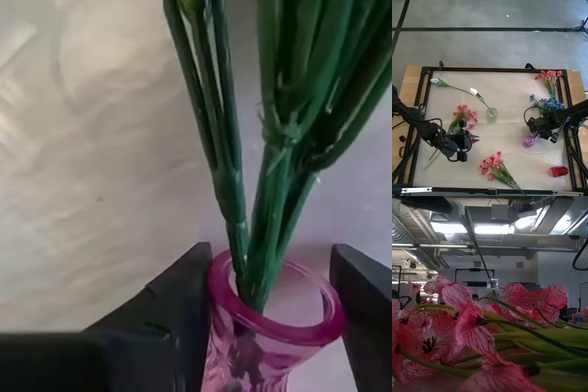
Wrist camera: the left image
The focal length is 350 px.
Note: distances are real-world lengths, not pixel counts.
how far apart point (310, 161) and point (112, 142)
Reply in plain English.
Approximately 57 millimetres.
Tell me the distance between point (48, 121) and point (191, 374). Reply in plain English.
About 79 millimetres apart.
which one is more distant point (310, 161) or point (112, 142)
Reply in plain English.
Point (112, 142) is the more distant one.
Need the camera-distance difference: point (48, 121) minus point (191, 374). Reply in plain English.
Around 41 millimetres deeper.
Is point (89, 313) nearer to the camera than point (371, 46), or the other way round? Reply in plain English.
Point (371, 46) is nearer the lens.
Estimate how far from the lens point (3, 106) is. Reply in plain English.
Its depth is about 105 millimetres.
